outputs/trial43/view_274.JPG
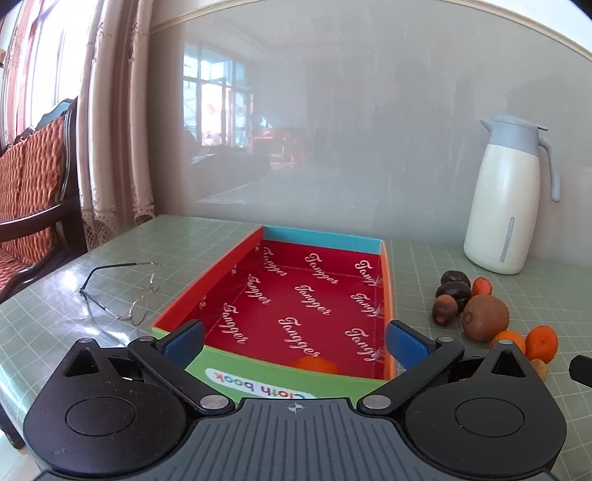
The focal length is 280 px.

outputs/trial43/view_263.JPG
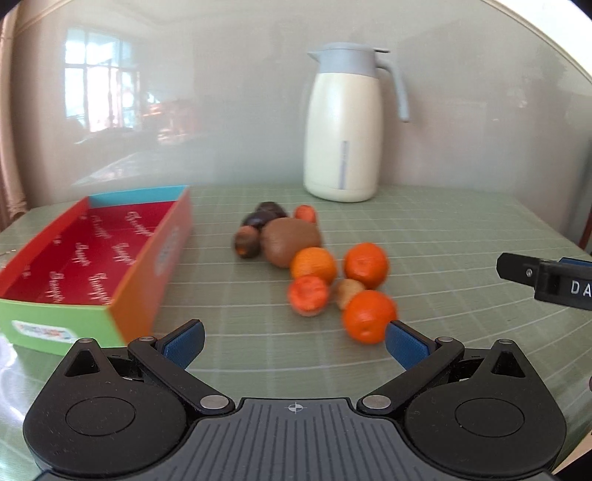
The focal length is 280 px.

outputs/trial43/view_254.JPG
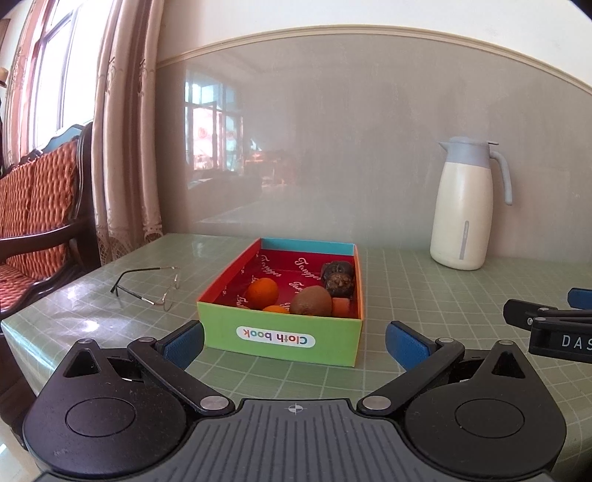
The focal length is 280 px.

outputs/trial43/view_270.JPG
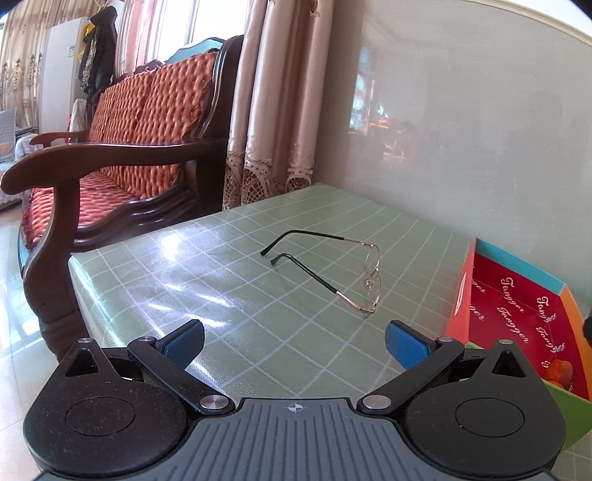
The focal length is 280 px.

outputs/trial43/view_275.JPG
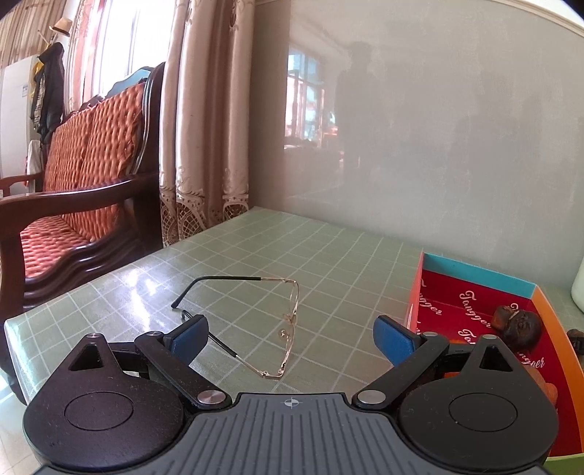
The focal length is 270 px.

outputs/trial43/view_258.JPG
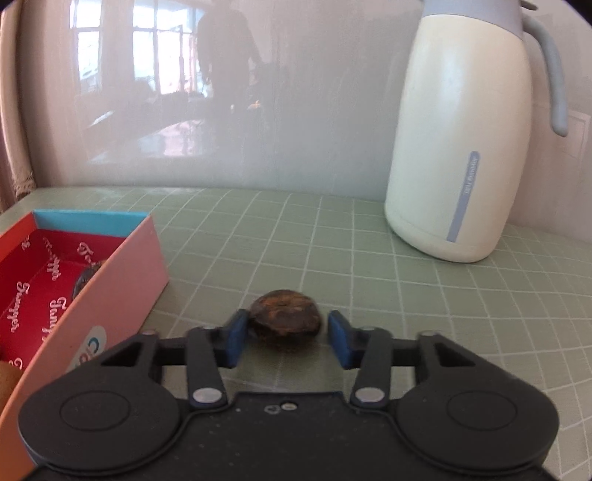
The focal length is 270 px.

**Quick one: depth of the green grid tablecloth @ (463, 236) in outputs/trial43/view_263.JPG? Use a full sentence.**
The range from the camera to the green grid tablecloth @ (463, 236) in outputs/trial43/view_263.JPG is 34.5 centimetres.

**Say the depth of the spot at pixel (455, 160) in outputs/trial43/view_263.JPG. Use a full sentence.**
The depth of the spot at pixel (455, 160) in outputs/trial43/view_263.JPG is 53.3 centimetres.

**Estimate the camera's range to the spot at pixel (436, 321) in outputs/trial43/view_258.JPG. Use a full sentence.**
Measured from the camera, the spot at pixel (436, 321) in outputs/trial43/view_258.JPG is 16.4 centimetres away.

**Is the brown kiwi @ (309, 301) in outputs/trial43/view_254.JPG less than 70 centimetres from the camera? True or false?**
true

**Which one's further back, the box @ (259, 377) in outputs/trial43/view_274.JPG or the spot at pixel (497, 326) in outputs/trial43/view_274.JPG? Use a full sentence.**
Seen from the camera, of the box @ (259, 377) in outputs/trial43/view_274.JPG and the spot at pixel (497, 326) in outputs/trial43/view_274.JPG the further one is the spot at pixel (497, 326) in outputs/trial43/view_274.JPG.

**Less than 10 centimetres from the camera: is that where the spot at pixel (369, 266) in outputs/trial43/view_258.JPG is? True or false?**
false

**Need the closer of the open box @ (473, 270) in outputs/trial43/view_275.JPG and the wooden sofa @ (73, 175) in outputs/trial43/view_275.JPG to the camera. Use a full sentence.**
Weighing the open box @ (473, 270) in outputs/trial43/view_275.JPG against the wooden sofa @ (73, 175) in outputs/trial43/view_275.JPG for camera distance, the nearer is the open box.

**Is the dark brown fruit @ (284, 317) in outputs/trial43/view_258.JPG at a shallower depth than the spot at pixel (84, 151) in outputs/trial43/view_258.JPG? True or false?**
true

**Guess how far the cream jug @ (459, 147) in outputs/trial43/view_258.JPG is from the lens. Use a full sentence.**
From the lens, the cream jug @ (459, 147) in outputs/trial43/view_258.JPG is about 16.4 centimetres away.

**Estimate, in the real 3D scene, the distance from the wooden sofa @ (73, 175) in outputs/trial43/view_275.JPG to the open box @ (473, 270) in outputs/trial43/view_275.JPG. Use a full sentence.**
The distance separating the wooden sofa @ (73, 175) in outputs/trial43/view_275.JPG and the open box @ (473, 270) in outputs/trial43/view_275.JPG is roughly 130.1 centimetres.

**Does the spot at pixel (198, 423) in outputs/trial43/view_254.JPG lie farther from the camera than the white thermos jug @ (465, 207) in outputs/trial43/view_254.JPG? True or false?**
false

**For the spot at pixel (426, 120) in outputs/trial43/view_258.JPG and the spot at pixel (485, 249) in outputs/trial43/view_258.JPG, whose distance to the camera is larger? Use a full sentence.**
Between the spot at pixel (485, 249) in outputs/trial43/view_258.JPG and the spot at pixel (426, 120) in outputs/trial43/view_258.JPG, the one that lies farther from the camera is the spot at pixel (485, 249) in outputs/trial43/view_258.JPG.

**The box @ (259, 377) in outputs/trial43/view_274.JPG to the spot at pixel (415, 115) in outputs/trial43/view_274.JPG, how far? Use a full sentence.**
In the real scene, the box @ (259, 377) in outputs/trial43/view_274.JPG and the spot at pixel (415, 115) in outputs/trial43/view_274.JPG are separated by 50.3 centimetres, point to point.

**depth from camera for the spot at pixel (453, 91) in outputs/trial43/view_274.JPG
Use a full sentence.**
The spot at pixel (453, 91) in outputs/trial43/view_274.JPG appears at a camera distance of 39.2 centimetres.

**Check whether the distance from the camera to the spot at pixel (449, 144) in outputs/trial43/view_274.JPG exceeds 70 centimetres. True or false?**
false

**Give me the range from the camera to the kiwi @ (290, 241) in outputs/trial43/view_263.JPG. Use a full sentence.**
The kiwi @ (290, 241) in outputs/trial43/view_263.JPG has a depth from the camera of 25.0 centimetres.

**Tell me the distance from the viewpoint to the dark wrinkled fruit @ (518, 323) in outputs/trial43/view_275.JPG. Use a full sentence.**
The estimated depth of the dark wrinkled fruit @ (518, 323) in outputs/trial43/view_275.JPG from the camera is 20.1 centimetres.

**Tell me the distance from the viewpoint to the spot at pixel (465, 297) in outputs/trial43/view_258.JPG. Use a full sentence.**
From the look of it, the spot at pixel (465, 297) in outputs/trial43/view_258.JPG is 18.0 centimetres from the camera.

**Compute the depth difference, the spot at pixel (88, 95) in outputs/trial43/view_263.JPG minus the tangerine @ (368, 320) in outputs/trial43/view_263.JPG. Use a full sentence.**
The distance from the camera to the spot at pixel (88, 95) in outputs/trial43/view_263.JPG exceeds that to the tangerine @ (368, 320) in outputs/trial43/view_263.JPG by 21.6 centimetres.

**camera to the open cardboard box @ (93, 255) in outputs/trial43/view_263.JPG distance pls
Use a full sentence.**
The open cardboard box @ (93, 255) in outputs/trial43/view_263.JPG appears at a camera distance of 27.2 centimetres.

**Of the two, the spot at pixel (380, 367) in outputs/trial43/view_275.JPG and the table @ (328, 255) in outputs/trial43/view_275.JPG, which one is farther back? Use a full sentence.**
Measured from the camera, the farther of the spot at pixel (380, 367) in outputs/trial43/view_275.JPG and the table @ (328, 255) in outputs/trial43/view_275.JPG is the table @ (328, 255) in outputs/trial43/view_275.JPG.

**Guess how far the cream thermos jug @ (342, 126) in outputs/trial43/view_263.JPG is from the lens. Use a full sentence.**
The camera sees the cream thermos jug @ (342, 126) in outputs/trial43/view_263.JPG at a depth of 37.3 centimetres.

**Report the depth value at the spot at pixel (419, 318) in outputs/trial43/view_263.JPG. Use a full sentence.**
The spot at pixel (419, 318) in outputs/trial43/view_263.JPG sits 21.2 centimetres from the camera.

